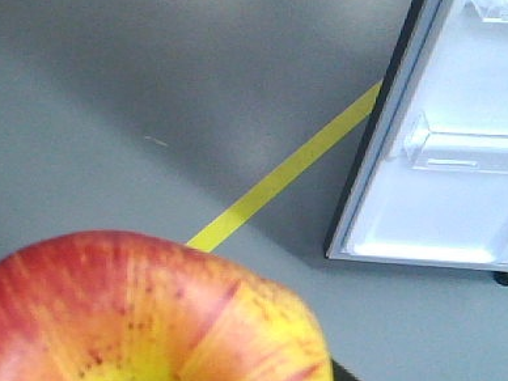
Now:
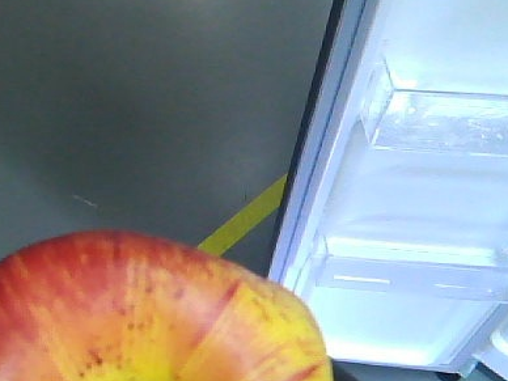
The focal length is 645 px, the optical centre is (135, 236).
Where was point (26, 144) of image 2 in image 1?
[97, 86]
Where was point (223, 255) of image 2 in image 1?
[290, 180]
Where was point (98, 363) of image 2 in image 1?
moved
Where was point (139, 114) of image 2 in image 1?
[199, 59]
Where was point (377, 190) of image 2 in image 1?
[472, 76]
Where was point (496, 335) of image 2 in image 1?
out of view
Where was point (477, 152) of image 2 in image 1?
out of view
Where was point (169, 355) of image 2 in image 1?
moved
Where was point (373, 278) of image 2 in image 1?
[459, 163]
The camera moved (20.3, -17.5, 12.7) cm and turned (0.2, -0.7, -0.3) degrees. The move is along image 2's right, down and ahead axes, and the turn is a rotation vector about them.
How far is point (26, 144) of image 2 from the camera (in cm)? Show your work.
Match in image 1: (97, 86)
Lens distortion: small
Without the rotation = (97, 86) rotated by (-0.2, 0.7, 0.3) degrees = (106, 88)
Parallax in x = 106 − 26 = 80 px
Pixels from centre = 106 − 135 = -29 px
Depth = (focal length × move right − pixels from centre × move ahead) ÷ parallax = (645 × 20.3 − (-29) × 12.7) ÷ 80 = (13093.5 − (-368.3)) ÷ 80 = 13461.8 ÷ 80 = 168.3 cm
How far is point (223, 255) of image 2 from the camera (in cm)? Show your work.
Match in image 1: (290, 180)
Lens distortion: small
Without the rotation = (290, 180) rotated by (-0.2, 0.7, 0.3) degrees = (299, 183)
Parallax in x = 299 − 223 = 76 px
Pixels from centre = 299 − 135 = 164 px
Depth = (focal length × move right − pixels from centre × move ahead) ÷ parallax = (645 × 20.3 − 164 × 12.7) ÷ 76 = (13093.5 − 2082.8) ÷ 76 = 11010.7 ÷ 76 = 144.9 cm
